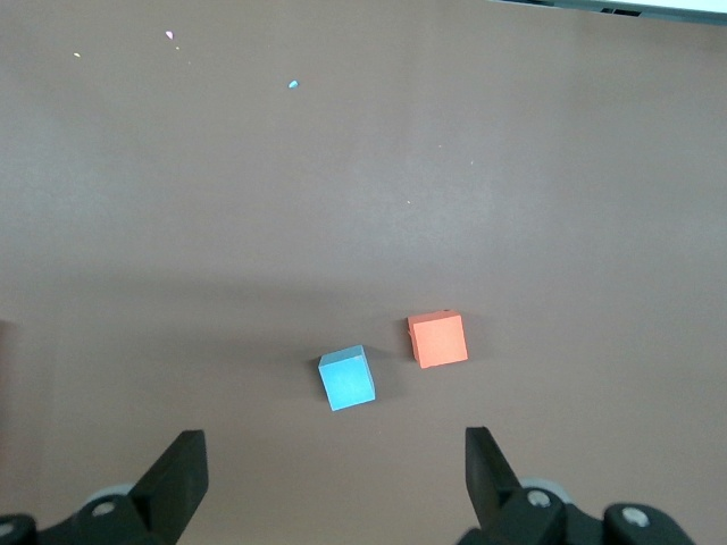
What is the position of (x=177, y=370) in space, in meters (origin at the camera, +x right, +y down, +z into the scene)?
(-0.264, 0.135, 0.614)

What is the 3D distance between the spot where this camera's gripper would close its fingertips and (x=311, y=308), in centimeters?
45.2

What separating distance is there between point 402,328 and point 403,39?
0.39 meters

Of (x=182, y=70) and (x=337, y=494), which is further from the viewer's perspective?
(x=337, y=494)

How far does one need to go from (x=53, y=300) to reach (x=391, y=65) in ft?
1.85

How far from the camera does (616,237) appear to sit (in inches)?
24.07

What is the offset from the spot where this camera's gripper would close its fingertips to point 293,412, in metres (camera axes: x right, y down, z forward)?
(-0.092, 0.136, 0.458)

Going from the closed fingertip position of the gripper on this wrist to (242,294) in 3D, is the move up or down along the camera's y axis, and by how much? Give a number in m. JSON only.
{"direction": "up", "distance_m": 0.032}

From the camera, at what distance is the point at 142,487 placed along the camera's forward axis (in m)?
0.11

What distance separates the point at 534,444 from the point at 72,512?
26.47 inches

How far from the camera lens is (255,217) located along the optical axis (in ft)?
1.97

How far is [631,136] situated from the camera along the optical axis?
23.69 inches

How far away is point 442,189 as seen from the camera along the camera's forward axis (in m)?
0.60

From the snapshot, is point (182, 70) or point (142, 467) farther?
point (142, 467)

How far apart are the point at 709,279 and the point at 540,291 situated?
244 mm

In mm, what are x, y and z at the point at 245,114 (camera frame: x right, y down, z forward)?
(-162, -216, 590)

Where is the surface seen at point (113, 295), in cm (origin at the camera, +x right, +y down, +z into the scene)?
(-35.1, 3.0, 60.5)

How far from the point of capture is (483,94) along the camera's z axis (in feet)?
1.95

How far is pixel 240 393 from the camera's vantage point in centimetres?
61.8

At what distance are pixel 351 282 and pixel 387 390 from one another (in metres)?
0.16

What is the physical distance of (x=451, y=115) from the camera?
0.59m

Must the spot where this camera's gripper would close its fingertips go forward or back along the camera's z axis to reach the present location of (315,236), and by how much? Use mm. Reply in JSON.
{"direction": "forward", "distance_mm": 440}

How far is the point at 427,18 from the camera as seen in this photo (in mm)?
586

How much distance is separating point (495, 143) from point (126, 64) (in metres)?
0.51
